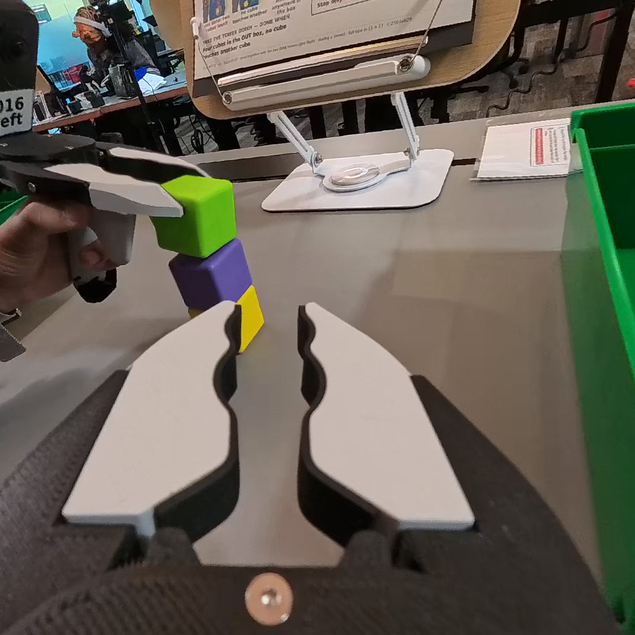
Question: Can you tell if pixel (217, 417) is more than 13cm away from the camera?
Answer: no

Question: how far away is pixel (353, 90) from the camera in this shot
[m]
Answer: Pixel (353, 90) sits about 0.387m away.

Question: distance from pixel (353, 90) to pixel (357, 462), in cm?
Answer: 39.7cm or so.

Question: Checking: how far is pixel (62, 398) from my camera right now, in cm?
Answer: About 30.4cm from the camera.

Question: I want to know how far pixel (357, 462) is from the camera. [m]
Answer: The depth is 0.074m.

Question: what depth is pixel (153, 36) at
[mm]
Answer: Estimated at 2120mm.

